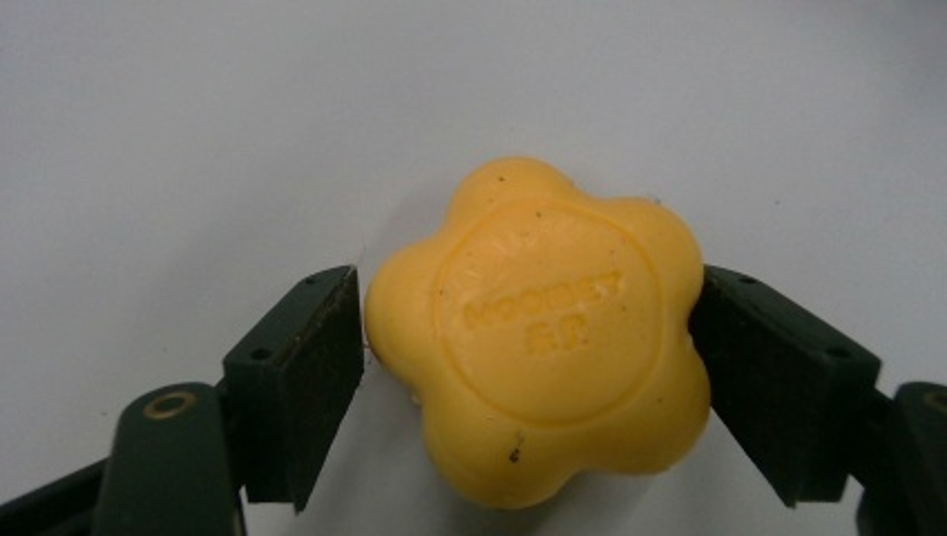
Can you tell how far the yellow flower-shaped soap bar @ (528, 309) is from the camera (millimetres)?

Approx. 80 millimetres

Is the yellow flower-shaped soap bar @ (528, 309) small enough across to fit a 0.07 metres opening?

Yes

